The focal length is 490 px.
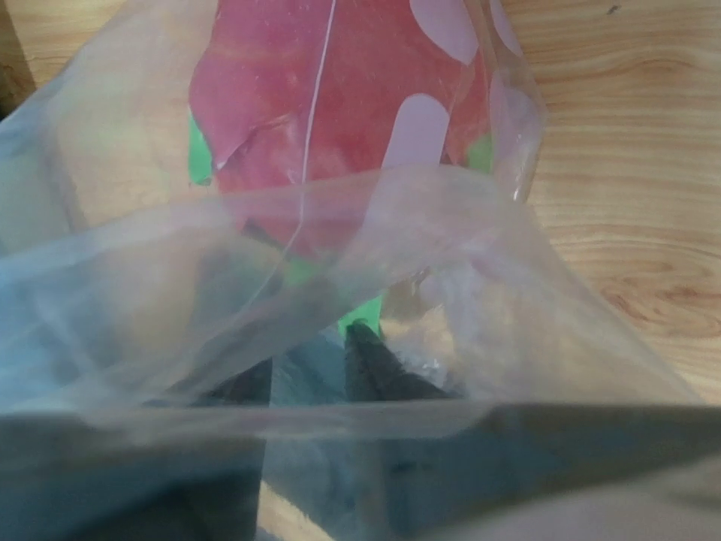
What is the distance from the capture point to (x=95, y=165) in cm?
28.4

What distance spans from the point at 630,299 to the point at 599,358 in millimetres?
27

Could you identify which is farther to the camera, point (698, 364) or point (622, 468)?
point (698, 364)

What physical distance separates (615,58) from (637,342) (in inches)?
4.32

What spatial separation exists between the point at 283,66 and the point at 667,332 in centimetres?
17.3

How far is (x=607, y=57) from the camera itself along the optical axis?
0.535 feet

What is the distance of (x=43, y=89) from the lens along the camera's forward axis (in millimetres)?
313

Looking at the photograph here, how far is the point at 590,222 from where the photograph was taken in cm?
19.2

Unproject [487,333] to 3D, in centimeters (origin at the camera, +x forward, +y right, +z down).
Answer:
(20.4, 5.1, 2.6)

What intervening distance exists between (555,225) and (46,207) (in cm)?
28.9

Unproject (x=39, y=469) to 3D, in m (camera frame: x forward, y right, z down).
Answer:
(0.030, -0.022, 0.014)

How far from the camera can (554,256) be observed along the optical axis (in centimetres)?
20.3

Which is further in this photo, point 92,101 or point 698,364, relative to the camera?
point 92,101

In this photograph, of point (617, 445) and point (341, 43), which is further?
point (341, 43)

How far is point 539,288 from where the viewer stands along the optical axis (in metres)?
0.203

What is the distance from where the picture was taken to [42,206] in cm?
28.5

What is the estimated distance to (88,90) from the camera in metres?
0.285

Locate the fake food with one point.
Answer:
[342, 125]
